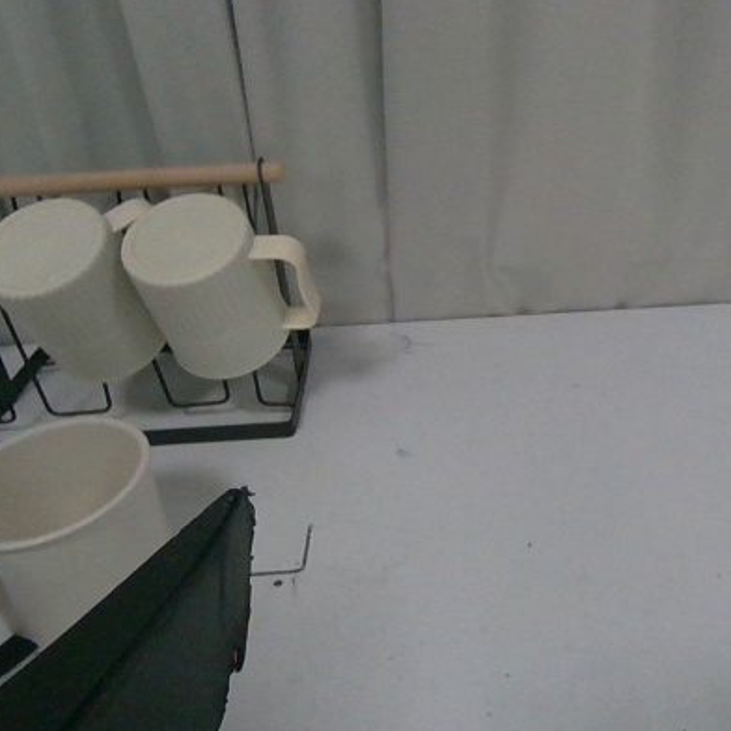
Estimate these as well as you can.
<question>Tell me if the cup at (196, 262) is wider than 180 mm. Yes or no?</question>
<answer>no</answer>
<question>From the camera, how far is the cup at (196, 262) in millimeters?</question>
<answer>The cup at (196, 262) sits about 426 mm away.</answer>
